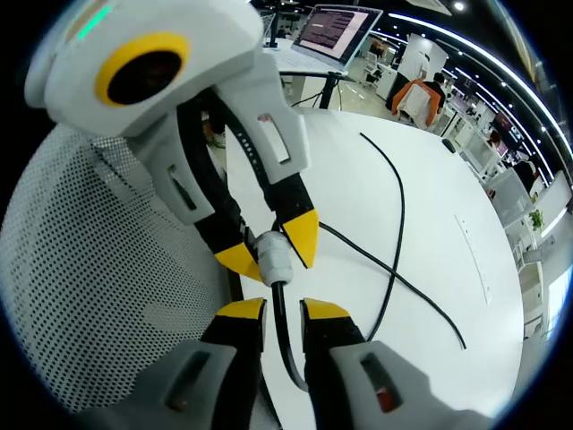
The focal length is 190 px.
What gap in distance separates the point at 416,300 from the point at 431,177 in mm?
415

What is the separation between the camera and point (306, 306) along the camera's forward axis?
0.095 m

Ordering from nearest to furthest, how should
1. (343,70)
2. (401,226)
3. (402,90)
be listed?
(401,226)
(343,70)
(402,90)

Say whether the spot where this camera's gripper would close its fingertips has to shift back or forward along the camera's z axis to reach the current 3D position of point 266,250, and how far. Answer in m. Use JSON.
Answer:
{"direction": "back", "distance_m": 0.020}

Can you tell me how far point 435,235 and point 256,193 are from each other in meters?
0.399

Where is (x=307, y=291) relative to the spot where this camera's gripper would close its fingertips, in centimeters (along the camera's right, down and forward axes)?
(2.2, 3.6, 11.2)

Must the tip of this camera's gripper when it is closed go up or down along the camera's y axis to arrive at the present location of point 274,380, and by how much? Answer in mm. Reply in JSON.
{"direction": "down", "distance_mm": 135}

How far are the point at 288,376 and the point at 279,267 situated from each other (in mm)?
182

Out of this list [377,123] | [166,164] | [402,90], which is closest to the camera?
[166,164]

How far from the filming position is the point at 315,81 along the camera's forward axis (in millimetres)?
1744

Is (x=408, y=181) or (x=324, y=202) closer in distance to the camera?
(x=324, y=202)

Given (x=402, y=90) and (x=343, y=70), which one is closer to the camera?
(x=343, y=70)

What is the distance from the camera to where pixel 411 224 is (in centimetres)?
33.6

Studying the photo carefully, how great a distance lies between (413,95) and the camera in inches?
74.26

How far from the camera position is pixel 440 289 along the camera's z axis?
264mm

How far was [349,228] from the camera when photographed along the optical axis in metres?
0.303

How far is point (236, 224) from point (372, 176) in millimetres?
373

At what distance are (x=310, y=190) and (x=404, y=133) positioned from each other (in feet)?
1.859

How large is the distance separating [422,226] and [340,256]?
229mm

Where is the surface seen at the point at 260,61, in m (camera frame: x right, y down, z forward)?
(-0.012, -0.069, 0.062)

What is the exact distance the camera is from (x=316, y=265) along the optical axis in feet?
0.850

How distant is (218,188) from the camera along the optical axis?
0.097m

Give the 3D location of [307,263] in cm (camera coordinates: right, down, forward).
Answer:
(1.3, 3.1, 12.5)

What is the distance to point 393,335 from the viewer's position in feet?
0.700

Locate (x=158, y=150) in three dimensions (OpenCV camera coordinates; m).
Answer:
(-0.063, -0.033, 0.073)

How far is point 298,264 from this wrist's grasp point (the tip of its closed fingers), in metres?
0.131

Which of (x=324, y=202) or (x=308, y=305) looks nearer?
(x=308, y=305)
